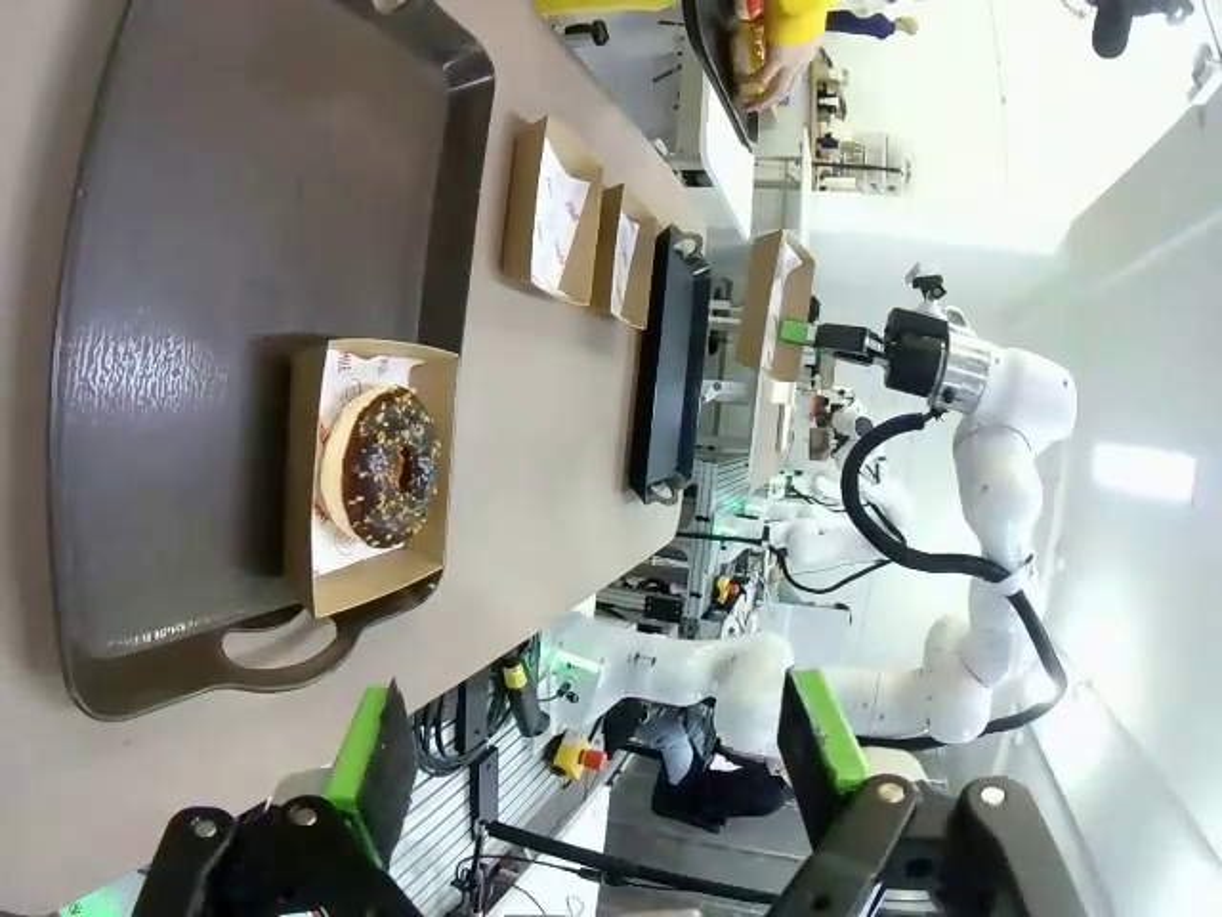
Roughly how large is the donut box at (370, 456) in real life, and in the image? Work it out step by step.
True span ≈ 15.0 cm
Edges: (364, 604), (375, 341)
Apparent span = sqrt((375 - 364)^2 + (604 - 341)^2) = 263 px
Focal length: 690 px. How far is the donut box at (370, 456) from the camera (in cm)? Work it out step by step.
Depth = focal length * true span / apparent span = 690 * 15.0 / 263 = 39.4 cm
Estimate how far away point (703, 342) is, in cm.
115.9
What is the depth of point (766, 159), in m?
3.72
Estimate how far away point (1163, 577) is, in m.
1.97
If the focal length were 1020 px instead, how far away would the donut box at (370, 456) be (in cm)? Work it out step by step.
Depth = focal length * true span / apparent span = 1020 * 15.0 / 263 = 58.2 cm
